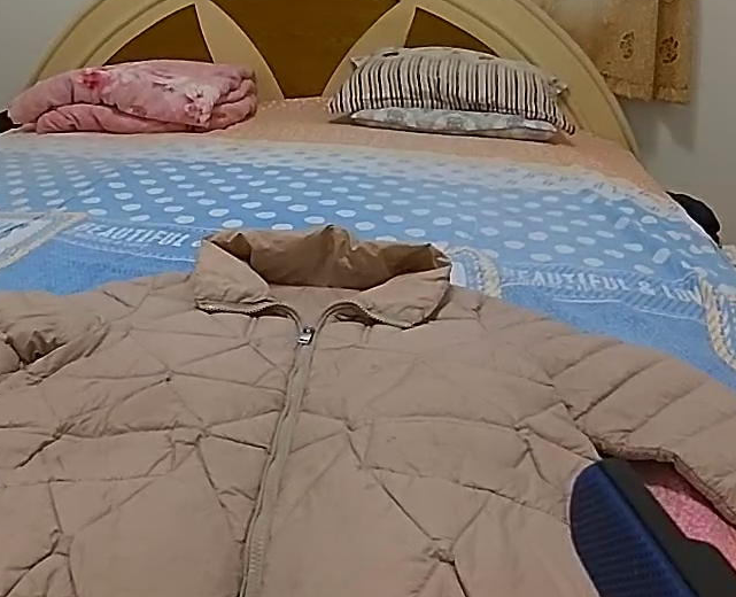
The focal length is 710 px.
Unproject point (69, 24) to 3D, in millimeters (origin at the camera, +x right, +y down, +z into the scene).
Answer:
(-964, -897, 2038)

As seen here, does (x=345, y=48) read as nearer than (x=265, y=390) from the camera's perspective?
No

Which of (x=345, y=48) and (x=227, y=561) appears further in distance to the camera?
(x=345, y=48)

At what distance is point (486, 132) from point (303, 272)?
107.8cm

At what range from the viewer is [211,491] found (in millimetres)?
382

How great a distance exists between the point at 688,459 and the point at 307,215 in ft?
2.334

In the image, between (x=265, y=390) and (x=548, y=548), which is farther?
(x=265, y=390)

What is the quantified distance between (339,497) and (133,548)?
11.6 centimetres

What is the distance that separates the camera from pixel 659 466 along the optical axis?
0.499 m

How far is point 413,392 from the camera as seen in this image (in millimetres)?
457

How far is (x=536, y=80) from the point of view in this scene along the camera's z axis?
72.23 inches

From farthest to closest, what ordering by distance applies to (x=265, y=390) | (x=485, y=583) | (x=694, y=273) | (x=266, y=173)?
(x=266, y=173)
(x=694, y=273)
(x=265, y=390)
(x=485, y=583)

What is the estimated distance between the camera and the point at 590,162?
5.062 ft

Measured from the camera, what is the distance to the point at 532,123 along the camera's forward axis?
1696 mm

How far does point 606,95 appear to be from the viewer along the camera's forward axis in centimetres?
197.2

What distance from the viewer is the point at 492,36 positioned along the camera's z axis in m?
1.954

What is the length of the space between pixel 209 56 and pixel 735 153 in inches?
66.61

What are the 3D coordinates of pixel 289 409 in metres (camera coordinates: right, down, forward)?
(-0.048, 0.070, 0.439)

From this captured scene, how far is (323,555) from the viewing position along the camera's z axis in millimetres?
347

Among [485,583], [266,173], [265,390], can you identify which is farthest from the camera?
[266,173]

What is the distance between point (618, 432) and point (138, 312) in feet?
1.395

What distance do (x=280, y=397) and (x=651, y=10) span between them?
1.876 meters

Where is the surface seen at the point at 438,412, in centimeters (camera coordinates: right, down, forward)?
(4.5, 7.2, 44.0)
